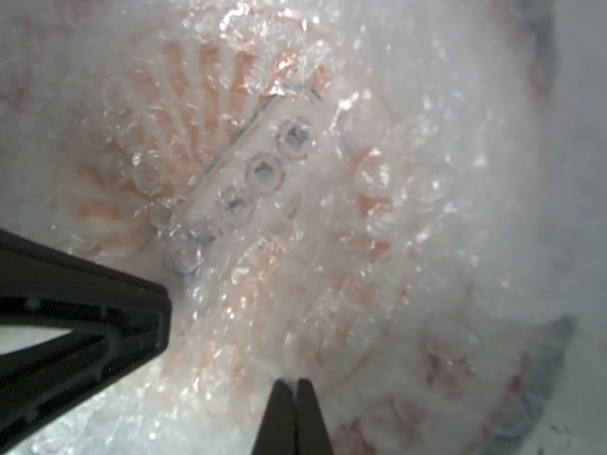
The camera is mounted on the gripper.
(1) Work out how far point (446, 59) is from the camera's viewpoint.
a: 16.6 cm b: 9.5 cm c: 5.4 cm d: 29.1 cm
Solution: b
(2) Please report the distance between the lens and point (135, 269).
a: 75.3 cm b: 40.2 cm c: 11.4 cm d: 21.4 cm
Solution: c
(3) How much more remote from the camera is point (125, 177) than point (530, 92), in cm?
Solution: 2.2 cm
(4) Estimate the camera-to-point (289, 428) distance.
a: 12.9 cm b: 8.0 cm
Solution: b
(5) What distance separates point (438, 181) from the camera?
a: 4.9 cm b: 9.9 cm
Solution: b
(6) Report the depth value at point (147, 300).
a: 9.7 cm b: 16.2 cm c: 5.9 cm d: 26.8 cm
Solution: a
